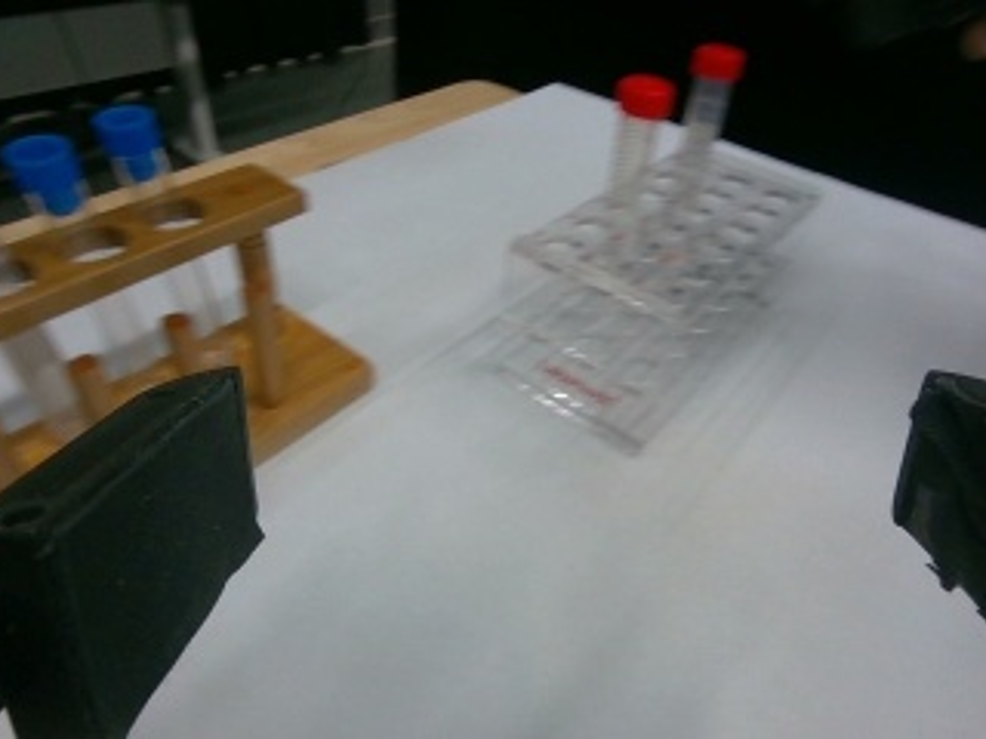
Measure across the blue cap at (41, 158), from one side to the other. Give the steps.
Physical size: about 1.8 cm
Edge pixels: (41, 137), (41, 198)
Size in the image = 198 - 137 = 61 px
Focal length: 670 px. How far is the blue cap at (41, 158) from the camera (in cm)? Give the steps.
Distance = focal length * physical size / size in the image = 670 * 1.8 / 61 = 19.8 cm
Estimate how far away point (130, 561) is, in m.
0.07
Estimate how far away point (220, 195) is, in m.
0.25
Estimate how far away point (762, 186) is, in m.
0.34
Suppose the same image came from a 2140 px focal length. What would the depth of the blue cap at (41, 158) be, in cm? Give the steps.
Distance = focal length * physical size / size in the image = 2140 * 1.8 / 61 = 63.1 cm
